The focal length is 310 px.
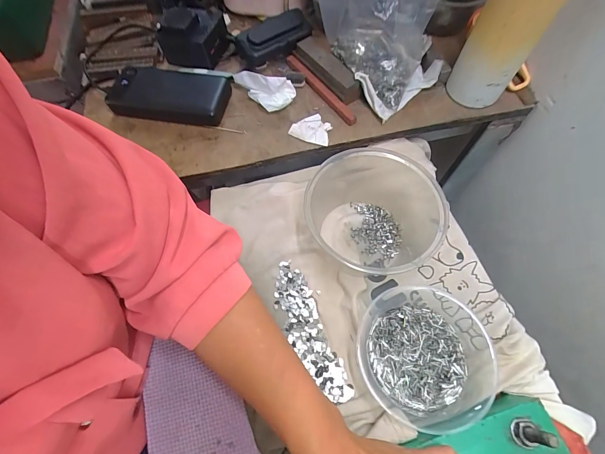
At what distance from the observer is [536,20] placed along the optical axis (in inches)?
12.06

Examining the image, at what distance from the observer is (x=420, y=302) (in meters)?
0.353

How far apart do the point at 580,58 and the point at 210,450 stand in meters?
0.556

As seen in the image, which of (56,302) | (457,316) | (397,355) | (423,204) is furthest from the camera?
(423,204)

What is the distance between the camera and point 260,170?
41.2 cm

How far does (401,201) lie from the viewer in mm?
397

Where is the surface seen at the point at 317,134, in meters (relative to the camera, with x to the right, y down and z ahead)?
(0.020, -0.121, 0.405)

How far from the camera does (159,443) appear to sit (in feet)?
0.977

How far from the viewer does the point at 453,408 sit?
0.284 m

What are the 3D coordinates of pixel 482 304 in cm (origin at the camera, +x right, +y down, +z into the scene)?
(20.2, 8.7, 34.9)

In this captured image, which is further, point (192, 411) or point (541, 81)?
point (541, 81)

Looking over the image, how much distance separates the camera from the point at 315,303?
0.344 metres

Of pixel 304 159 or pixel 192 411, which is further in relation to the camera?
pixel 304 159

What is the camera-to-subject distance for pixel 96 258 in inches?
7.92

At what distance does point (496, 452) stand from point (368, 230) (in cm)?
23.6

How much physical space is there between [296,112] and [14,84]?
1.050 feet

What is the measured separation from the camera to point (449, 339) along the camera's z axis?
0.308 meters

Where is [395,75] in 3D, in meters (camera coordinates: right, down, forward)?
(0.123, -0.201, 0.412)

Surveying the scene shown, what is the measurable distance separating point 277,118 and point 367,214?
179mm

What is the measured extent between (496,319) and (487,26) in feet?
1.044

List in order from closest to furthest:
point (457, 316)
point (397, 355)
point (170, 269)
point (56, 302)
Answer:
point (56, 302), point (170, 269), point (397, 355), point (457, 316)

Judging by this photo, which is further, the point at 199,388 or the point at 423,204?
the point at 423,204

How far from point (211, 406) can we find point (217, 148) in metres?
0.296
